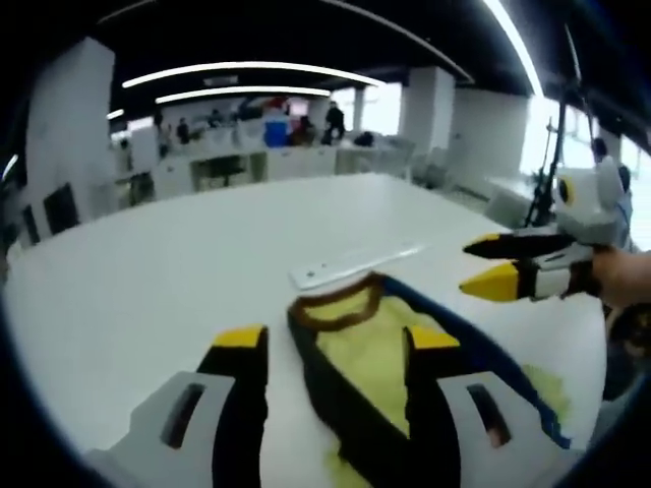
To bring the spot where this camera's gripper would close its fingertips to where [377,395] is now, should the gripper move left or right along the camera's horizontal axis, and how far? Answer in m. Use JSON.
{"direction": "right", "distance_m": 0.046}

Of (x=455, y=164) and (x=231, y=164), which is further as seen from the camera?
(x=455, y=164)

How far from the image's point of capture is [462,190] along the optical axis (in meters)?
4.357

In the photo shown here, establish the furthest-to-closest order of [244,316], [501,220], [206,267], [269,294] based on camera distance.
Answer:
[501,220] > [206,267] > [269,294] > [244,316]

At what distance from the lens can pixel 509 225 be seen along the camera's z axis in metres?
1.616

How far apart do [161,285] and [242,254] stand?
17.2 cm

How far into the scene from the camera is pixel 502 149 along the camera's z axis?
3270 millimetres

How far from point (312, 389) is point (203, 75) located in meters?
6.341

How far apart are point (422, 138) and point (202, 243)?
4.256 metres

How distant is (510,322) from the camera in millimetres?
253

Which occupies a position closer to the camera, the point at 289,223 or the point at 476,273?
the point at 476,273

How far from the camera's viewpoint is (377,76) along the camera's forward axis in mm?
4529

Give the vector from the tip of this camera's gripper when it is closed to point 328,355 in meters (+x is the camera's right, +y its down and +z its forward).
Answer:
(-0.004, 0.078, 0.090)

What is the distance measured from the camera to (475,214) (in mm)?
702

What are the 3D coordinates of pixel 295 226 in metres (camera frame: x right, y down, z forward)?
(-0.090, -0.029, 0.504)

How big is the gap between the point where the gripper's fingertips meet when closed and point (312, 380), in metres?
0.108

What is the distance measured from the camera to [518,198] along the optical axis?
1.465m

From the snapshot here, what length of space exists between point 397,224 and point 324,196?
0.870 feet

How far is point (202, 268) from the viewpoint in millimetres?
335

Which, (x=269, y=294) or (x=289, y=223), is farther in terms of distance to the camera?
(x=289, y=223)

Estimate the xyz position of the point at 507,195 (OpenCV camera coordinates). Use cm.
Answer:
(169.2, -41.7, 158.4)

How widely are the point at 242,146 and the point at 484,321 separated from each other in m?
2.270

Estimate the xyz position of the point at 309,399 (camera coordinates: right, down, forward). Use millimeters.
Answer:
(-24, 163, 174)

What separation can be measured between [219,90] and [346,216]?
6665 mm

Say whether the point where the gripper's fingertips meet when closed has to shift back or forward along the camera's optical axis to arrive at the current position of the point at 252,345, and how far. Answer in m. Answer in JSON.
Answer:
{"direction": "back", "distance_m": 0.050}

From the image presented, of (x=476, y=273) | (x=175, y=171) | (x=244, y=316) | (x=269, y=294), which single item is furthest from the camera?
(x=175, y=171)

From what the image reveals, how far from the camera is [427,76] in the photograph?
3.009 metres
